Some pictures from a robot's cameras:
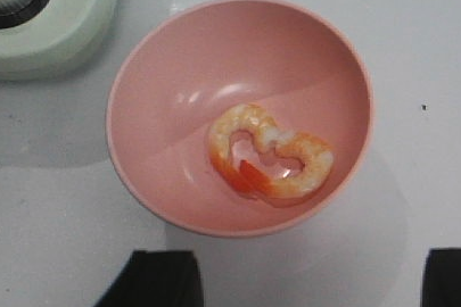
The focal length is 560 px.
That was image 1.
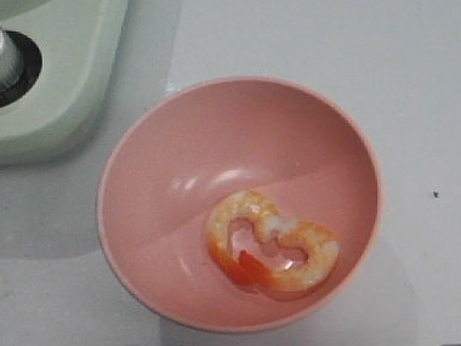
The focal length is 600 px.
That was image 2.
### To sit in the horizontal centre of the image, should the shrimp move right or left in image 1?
left

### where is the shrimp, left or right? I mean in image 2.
right

